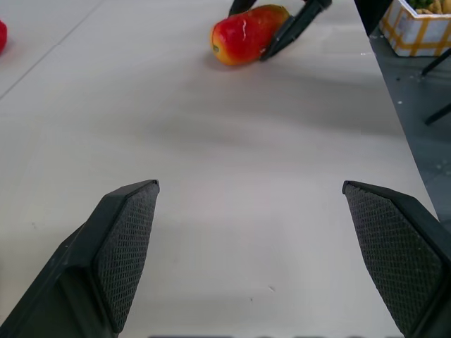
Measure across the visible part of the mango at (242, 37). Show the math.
Actual span ≈ 7.3 cm
Opposite edges: (212, 48), (280, 25)
Span in pixels = sqrt((280 - 212)^2 + (48 - 25)^2) = 72 px
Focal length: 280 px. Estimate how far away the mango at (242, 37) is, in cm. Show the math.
Depth = focal length * actual span / span in pixels = 280 * 7.3 / 72 = 28.4 cm
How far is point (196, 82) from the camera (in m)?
0.280
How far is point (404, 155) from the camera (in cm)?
20.9
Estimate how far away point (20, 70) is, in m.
0.318
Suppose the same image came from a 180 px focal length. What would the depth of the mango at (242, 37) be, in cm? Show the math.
Depth = focal length * actual span / span in pixels = 180 * 7.3 / 72 = 18.2 cm
